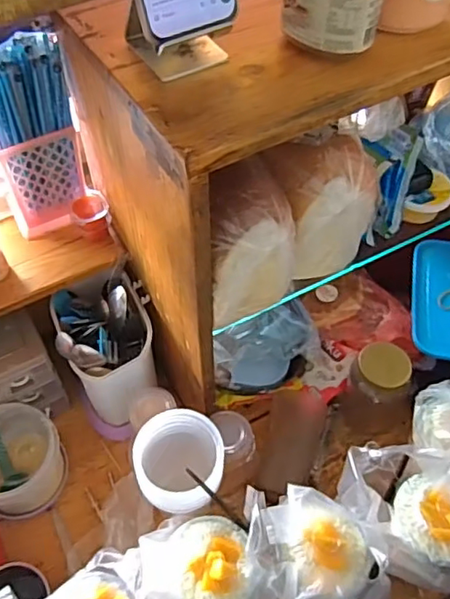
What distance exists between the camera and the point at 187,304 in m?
0.55

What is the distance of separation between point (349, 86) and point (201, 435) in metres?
0.38

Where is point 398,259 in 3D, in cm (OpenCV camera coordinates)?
(26.2, -6.3, 86.9)

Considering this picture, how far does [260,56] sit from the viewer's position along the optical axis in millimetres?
467

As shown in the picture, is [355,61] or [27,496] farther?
[27,496]

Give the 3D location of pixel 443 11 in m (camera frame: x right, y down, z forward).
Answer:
(0.184, -0.244, 0.475)

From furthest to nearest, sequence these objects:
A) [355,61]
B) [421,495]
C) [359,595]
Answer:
[421,495] > [359,595] > [355,61]

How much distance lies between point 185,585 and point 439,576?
242 mm

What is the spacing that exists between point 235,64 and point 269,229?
0.462 ft

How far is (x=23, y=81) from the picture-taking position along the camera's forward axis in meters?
0.57

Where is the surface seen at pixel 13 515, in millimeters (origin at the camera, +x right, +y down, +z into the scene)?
(-263, 267, 704)

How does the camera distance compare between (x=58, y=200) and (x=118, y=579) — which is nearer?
(x=118, y=579)

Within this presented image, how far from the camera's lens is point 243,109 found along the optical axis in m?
0.42

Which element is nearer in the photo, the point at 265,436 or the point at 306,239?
the point at 306,239

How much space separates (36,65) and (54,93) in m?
0.04

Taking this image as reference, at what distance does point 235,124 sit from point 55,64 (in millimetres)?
274

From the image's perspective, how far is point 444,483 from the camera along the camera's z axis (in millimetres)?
563

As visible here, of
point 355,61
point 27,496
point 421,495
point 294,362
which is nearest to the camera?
point 355,61

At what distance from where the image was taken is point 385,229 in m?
0.66

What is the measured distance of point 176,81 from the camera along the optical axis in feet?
1.46

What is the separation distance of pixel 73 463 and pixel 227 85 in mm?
559

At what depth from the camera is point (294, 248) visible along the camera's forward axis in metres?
0.54

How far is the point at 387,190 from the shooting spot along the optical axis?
627mm
